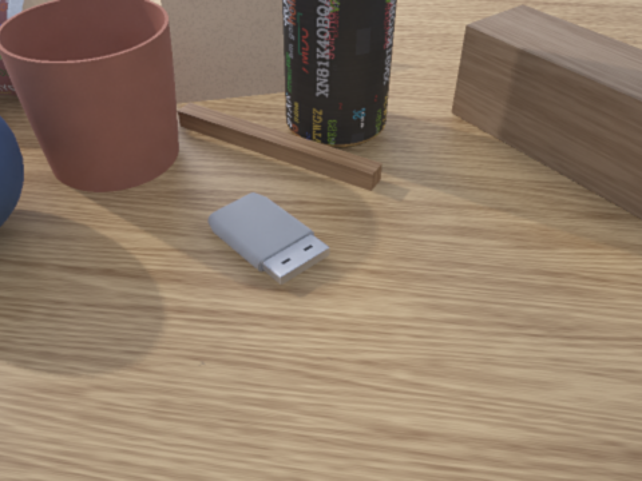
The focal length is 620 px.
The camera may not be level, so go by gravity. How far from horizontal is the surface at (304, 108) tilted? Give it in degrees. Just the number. 90
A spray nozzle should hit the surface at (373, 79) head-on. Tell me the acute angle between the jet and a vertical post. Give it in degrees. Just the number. 90
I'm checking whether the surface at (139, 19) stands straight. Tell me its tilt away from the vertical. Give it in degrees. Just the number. 3
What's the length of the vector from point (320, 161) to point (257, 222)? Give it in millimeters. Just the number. 53
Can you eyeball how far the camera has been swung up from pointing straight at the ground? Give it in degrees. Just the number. 48
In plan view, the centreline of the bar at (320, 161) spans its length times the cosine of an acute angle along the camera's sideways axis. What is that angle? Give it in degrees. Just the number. 30
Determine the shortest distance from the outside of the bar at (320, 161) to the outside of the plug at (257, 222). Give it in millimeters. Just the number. 34
